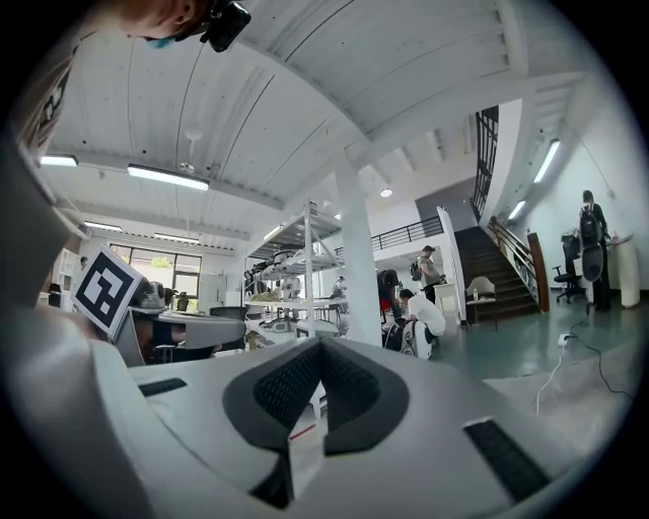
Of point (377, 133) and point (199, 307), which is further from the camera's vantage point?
point (199, 307)

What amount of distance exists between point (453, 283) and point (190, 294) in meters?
6.574

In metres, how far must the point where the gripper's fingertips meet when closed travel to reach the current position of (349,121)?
1.699

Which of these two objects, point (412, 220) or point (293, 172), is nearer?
point (293, 172)

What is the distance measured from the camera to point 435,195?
5066mm

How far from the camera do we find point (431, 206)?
5182 mm

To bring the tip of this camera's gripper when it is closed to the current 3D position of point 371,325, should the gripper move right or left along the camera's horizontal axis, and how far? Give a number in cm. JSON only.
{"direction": "right", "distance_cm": 41.4}

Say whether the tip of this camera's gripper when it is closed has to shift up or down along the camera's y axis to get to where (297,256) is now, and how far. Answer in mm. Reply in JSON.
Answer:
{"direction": "up", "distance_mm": 57}

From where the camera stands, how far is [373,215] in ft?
22.335

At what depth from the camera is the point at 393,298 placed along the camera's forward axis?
2.367 meters

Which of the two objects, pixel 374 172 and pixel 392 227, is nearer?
pixel 374 172

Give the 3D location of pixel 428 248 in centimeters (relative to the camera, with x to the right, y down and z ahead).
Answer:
(201.2, -16.6, 265.5)

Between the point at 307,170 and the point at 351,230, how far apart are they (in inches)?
45.58

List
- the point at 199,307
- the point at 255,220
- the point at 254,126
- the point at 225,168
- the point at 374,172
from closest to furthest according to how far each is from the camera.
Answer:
the point at 254,126, the point at 225,168, the point at 255,220, the point at 199,307, the point at 374,172

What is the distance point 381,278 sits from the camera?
2169 mm

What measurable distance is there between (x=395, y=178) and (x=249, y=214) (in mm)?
6126

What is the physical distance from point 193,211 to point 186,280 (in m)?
2.709

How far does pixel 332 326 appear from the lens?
131.2cm

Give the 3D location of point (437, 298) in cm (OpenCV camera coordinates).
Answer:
(191.9, 70.3, 222.9)

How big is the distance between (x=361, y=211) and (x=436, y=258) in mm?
4663

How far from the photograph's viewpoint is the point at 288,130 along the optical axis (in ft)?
4.311

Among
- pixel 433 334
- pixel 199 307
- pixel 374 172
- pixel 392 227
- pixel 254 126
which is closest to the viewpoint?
pixel 254 126

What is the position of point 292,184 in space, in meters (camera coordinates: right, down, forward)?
(-0.495, -1.106, 2.185)

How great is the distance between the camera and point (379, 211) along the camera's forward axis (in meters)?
6.627

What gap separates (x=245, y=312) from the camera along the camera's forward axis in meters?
1.730

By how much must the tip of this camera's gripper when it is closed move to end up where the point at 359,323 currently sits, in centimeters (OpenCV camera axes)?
(30.5, 52.3, 114.2)

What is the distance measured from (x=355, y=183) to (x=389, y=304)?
1.978 m
